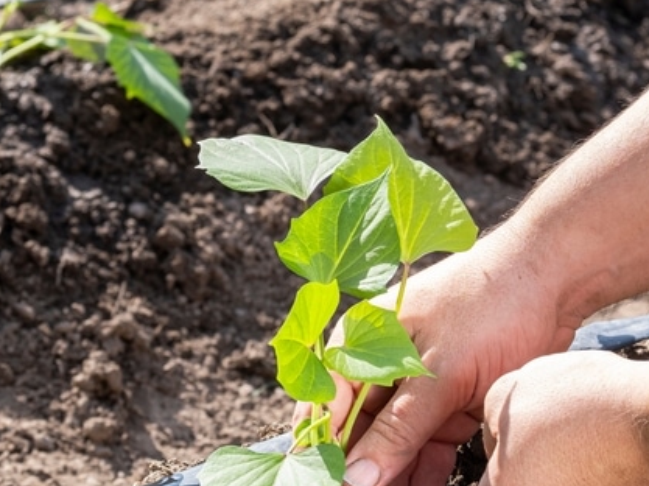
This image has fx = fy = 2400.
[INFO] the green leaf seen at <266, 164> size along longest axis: 7 cm
